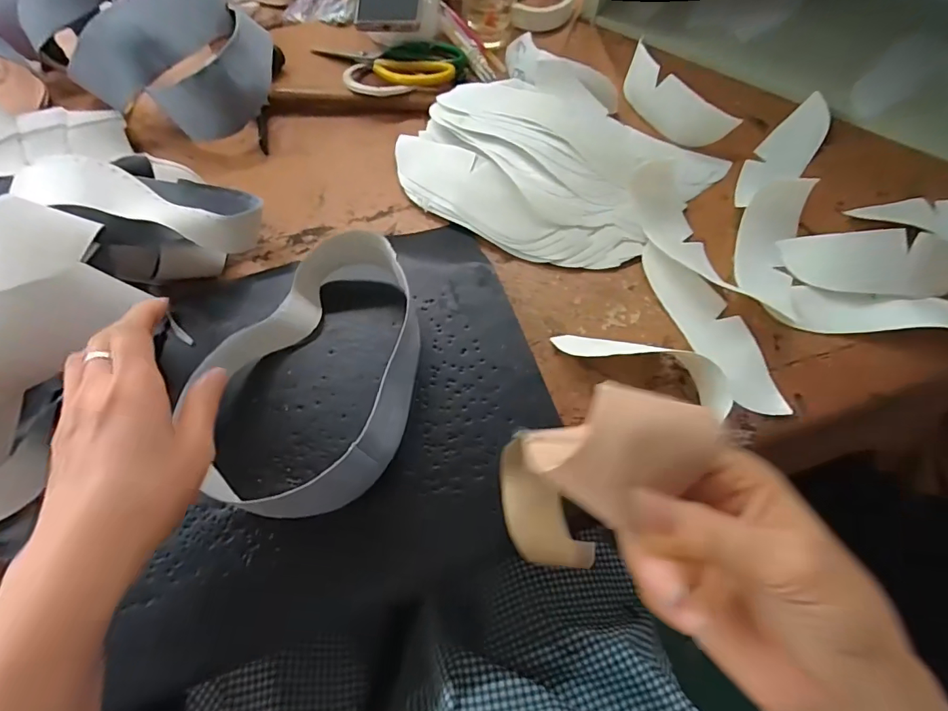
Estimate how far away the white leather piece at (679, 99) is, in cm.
53.9
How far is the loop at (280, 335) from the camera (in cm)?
38.1
